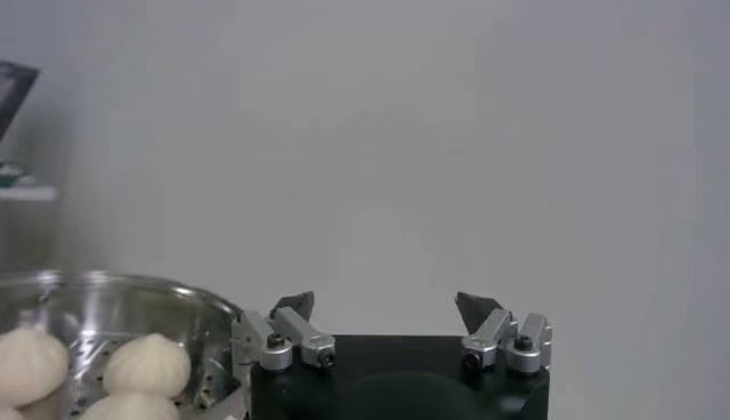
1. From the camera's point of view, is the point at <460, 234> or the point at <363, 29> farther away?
The point at <363, 29>
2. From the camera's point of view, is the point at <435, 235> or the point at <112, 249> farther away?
The point at <112, 249>
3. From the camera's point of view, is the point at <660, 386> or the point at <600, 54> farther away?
The point at <600, 54>
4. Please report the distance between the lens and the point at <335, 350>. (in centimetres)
Approx. 15.5 cm
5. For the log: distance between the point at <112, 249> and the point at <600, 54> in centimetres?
Approx. 100.9 cm
